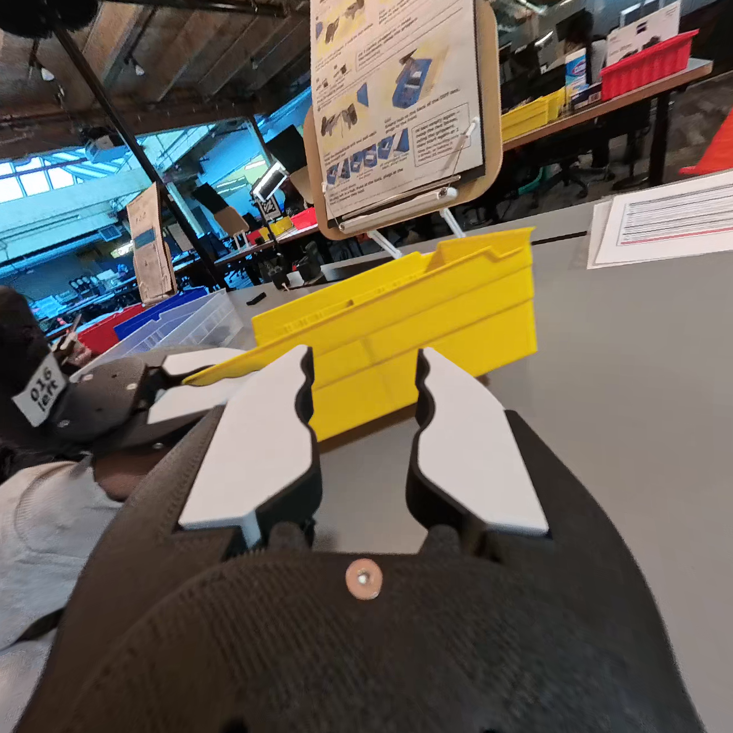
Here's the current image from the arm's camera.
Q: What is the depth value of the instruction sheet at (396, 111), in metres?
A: Maybe 0.464 metres.
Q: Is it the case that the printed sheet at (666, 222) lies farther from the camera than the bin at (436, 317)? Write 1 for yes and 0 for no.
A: 1
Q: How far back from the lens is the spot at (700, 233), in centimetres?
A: 37.3 centimetres from the camera.
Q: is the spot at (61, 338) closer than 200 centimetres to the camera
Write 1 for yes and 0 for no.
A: 1
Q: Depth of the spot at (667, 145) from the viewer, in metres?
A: I'd estimate 3.032 metres.
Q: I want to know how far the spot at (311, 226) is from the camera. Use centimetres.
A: About 242.4 centimetres from the camera.
